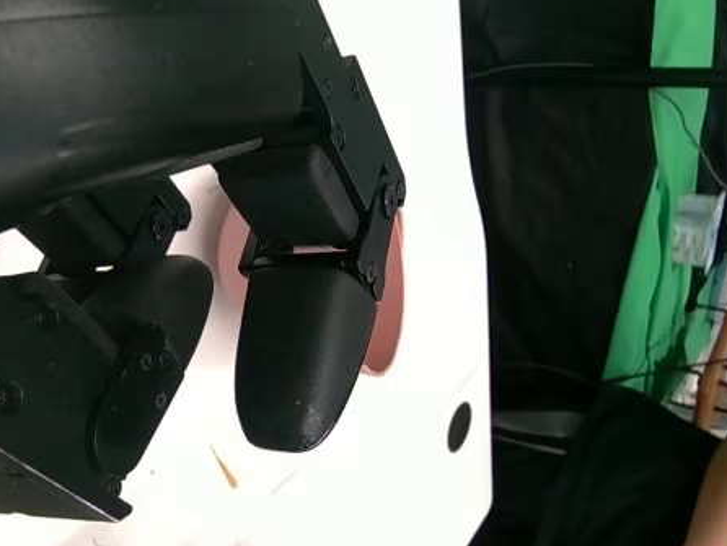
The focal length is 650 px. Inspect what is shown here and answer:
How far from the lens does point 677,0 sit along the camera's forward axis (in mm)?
786

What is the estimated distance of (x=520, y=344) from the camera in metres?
1.143

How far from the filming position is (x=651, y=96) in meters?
0.851

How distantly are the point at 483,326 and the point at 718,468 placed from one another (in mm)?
404

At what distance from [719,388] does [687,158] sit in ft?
1.757

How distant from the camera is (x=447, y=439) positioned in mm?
724

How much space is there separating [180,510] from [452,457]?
42.0 cm

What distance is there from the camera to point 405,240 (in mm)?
567

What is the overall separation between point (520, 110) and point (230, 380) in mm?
693

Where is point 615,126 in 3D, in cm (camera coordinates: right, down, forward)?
(33.5, -19.6, 89.0)

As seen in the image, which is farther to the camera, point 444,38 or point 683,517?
point 683,517

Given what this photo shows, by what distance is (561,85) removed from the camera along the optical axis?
2.934 feet

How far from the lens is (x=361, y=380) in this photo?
0.542 meters

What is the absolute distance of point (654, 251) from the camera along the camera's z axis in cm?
98.5

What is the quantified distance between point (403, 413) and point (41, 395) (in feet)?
1.800

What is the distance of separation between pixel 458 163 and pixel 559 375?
0.612 meters

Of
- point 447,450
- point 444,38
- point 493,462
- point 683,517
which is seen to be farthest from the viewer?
point 493,462

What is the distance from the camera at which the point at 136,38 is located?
68 millimetres

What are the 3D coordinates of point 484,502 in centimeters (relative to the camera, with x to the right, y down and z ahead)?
(16.1, 30.6, 86.5)

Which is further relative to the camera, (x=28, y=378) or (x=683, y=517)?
(x=683, y=517)

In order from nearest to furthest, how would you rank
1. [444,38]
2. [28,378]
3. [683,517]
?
[28,378] < [444,38] < [683,517]

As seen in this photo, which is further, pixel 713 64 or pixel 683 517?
pixel 713 64

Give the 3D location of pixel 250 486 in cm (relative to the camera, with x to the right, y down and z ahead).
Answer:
(-7.9, 14.8, 44.1)
